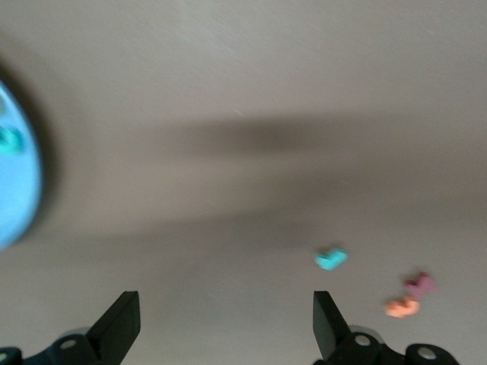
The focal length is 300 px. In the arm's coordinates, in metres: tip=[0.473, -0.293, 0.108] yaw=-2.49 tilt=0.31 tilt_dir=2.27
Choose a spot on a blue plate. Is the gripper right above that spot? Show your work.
Blue plate: at (20, 178)
Where the gripper would land: (232, 204)
Error right in the image ≈ -0.178 m
Error up in the image ≈ 0.034 m
Image right, in the arm's axes = (cos(yaw), sin(yaw)) = (cos(-2.49), sin(-2.49)) = (-0.795, -0.606)
Image up, in the arm's axes = (-sin(yaw), cos(yaw)) = (0.606, -0.795)
Move = error right · image right + error up · image up = -0.178 · (-0.795, -0.606) + 0.034 · (0.606, -0.795) = (0.162, 0.081) m
New position = tip + move = (0.473, -0.293) + (0.162, 0.081) = (0.635, -0.212) m
Distance to move = √(0.162² + 0.081²) = 0.181 m
Lined up (within 0.02 m)? 0.181 ≥ 0.02, so no
